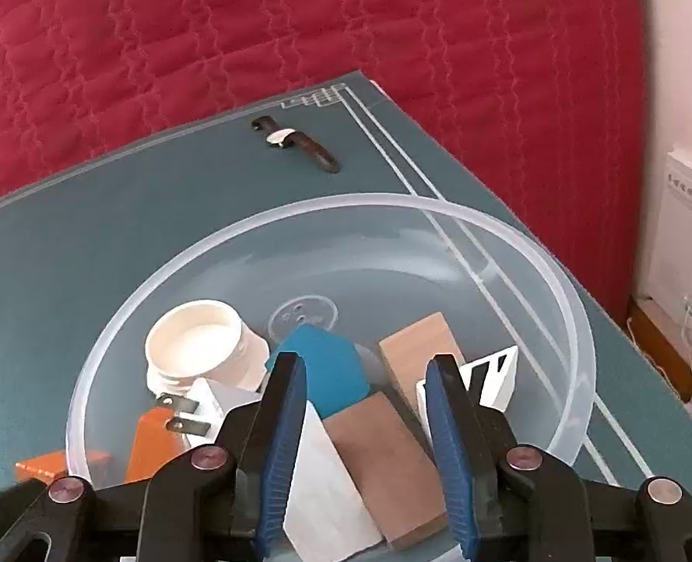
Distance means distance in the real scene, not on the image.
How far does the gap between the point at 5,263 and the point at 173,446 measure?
1.252 ft

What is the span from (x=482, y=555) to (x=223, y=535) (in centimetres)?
4.1

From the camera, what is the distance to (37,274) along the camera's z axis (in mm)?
374

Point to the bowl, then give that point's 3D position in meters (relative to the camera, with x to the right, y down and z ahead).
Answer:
[330,205], at (-0.009, -0.044, 0.277)

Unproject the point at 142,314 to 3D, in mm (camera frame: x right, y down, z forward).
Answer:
(-110, 20, 243)

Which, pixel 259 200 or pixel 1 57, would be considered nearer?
pixel 259 200

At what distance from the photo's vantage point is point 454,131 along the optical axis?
665mm

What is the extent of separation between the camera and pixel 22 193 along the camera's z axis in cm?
57.5

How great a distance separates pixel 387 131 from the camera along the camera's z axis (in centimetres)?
43.1

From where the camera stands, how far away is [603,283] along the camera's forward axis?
89.9cm

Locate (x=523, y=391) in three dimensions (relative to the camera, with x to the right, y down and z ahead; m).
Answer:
(0.075, 0.048, 0.191)

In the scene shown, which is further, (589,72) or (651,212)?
(651,212)

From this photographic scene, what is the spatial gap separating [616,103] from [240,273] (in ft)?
2.352

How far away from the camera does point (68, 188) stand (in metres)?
0.527

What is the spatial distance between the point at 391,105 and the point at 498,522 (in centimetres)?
47.4

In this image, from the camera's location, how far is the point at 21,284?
14.51 inches

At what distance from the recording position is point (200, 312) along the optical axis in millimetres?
236
